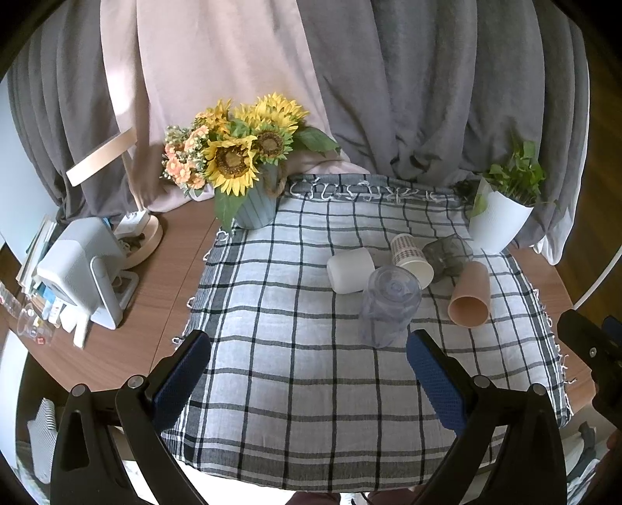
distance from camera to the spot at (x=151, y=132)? From the lens, the spot at (x=151, y=132) is about 489 millimetres away.
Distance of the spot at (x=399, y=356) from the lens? Seen from the camera, the spot at (x=399, y=356) lies at a depth of 318 millimetres.
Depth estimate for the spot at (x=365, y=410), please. Seen from the camera, the spot at (x=365, y=410) lies at a depth of 270 millimetres.
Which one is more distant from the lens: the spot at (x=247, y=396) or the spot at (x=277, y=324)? Given the spot at (x=247, y=396) and the spot at (x=277, y=324), the farther one from the lens is the spot at (x=277, y=324).
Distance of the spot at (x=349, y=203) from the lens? The scene depth at the spot at (x=349, y=203) is 561 millimetres.
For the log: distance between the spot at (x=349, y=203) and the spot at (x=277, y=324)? Going straight from the spot at (x=349, y=203) to the spot at (x=277, y=324) covers 345 millimetres.
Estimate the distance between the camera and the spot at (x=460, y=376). The distance between the camera and the spot at (x=460, y=376) comes out to 68 millimetres.
